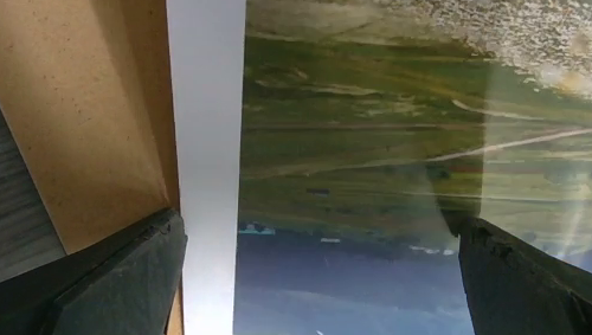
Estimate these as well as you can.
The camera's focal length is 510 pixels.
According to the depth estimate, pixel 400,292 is 7 inches from the camera.
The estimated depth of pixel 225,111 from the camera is 5 inches.
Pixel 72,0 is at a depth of 4 inches.
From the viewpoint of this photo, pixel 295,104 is 5 inches away.
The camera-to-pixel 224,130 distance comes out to 5 inches.
